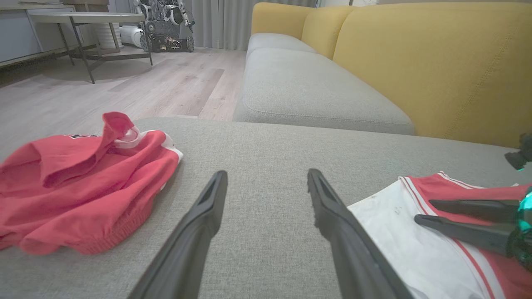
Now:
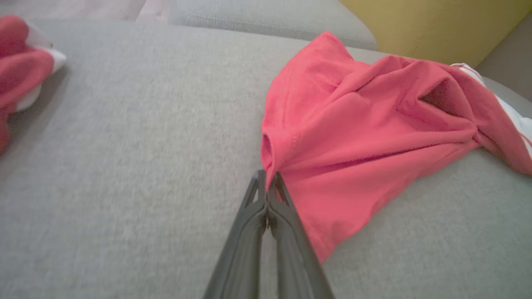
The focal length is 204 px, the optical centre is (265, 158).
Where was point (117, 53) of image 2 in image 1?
[211, 149]
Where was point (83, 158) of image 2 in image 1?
hidden
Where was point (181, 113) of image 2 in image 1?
[254, 197]
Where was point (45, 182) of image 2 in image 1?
hidden
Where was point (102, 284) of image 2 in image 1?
out of view
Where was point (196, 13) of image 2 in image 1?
[257, 108]
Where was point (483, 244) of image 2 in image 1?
out of view
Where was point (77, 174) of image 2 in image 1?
hidden
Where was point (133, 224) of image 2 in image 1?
[226, 276]
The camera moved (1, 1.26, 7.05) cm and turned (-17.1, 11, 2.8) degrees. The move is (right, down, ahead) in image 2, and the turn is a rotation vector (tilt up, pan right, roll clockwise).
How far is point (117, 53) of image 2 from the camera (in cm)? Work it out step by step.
In image 1: (211, 149)
Lens distortion: too large to triangulate
Depth ≈ 20.4 cm
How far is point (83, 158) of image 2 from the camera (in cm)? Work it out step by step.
In image 1: hidden, so can't triangulate
Depth ≈ 12.6 cm
